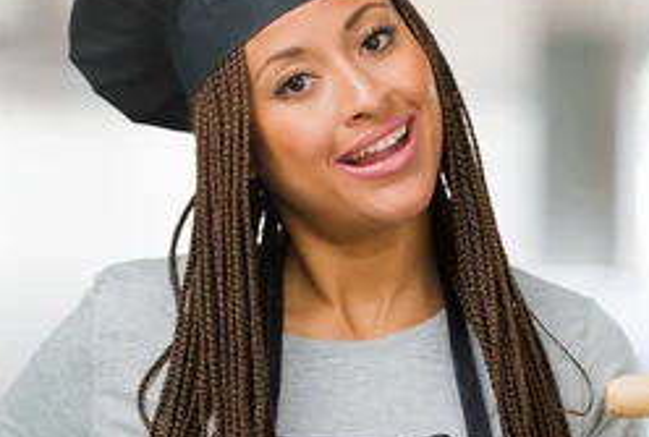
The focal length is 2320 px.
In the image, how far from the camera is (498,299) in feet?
4.68

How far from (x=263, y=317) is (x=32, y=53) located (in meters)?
2.88

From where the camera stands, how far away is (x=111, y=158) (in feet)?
15.0

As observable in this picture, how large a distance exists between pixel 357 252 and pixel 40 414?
0.75ft

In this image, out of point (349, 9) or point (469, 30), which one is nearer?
point (349, 9)

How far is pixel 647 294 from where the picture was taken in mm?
7825

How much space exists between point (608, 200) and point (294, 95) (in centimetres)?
661

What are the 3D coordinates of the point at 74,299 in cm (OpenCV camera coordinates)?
(-51, 17, 478)

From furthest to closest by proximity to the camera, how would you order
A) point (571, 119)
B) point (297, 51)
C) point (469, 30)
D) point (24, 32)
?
1. point (571, 119)
2. point (469, 30)
3. point (24, 32)
4. point (297, 51)

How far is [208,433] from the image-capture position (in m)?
1.40

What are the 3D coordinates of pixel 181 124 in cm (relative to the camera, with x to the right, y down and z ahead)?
(-9, -6, 156)

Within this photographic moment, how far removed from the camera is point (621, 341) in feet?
4.84

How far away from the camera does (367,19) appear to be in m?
1.41

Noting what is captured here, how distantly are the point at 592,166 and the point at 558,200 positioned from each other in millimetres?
179

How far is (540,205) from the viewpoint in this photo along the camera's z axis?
798 cm

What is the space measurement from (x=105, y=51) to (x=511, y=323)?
0.32 meters

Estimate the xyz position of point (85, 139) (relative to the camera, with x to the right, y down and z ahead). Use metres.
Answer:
(-0.46, -0.15, 4.55)

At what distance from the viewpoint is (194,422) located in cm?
141

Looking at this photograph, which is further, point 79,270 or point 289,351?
point 79,270

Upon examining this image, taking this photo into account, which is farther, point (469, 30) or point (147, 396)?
point (469, 30)

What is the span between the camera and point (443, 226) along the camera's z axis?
1.48m

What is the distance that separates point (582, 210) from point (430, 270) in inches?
258

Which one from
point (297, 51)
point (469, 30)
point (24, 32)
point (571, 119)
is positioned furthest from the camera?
point (571, 119)
